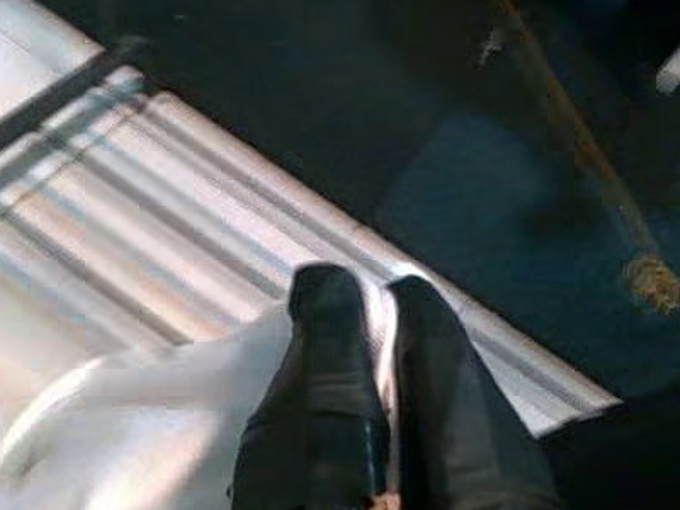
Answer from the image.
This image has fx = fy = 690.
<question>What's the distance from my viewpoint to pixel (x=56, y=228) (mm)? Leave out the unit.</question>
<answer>821</answer>
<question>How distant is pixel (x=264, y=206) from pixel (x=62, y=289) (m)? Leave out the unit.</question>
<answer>0.289</answer>
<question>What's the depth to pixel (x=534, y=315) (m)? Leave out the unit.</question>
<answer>0.963</answer>
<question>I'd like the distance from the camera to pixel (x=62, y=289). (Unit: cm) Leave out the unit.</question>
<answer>78.1</answer>
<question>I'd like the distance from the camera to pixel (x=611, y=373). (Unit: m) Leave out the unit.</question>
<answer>0.949</answer>
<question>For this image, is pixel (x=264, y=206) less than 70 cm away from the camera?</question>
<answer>Nope.</answer>
